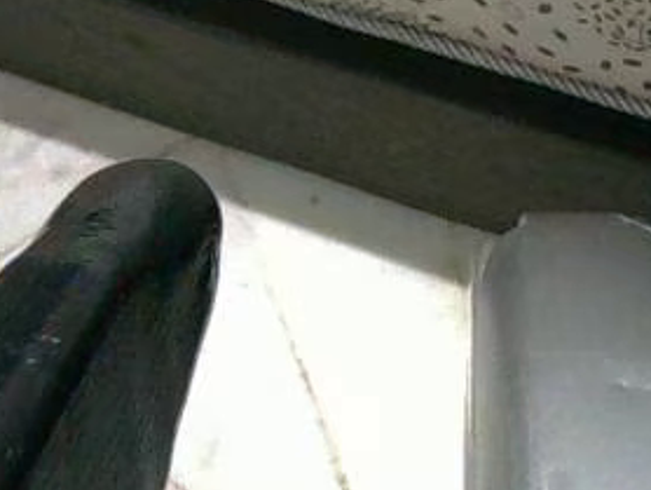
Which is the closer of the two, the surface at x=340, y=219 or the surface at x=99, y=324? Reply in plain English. The surface at x=99, y=324 is in front.
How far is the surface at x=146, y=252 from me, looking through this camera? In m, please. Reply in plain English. 0.081 metres or so.
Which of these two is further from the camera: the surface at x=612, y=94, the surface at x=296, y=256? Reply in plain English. The surface at x=296, y=256 is further.
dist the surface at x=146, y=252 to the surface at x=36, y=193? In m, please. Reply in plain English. Roughly 0.616 metres.
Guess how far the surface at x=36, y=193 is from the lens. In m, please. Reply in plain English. The surface at x=36, y=193 sits about 0.670 metres away.
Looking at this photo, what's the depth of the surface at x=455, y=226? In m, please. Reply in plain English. The depth is 0.593 metres.
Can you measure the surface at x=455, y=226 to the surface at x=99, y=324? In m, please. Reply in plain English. Looks like 0.531 metres.
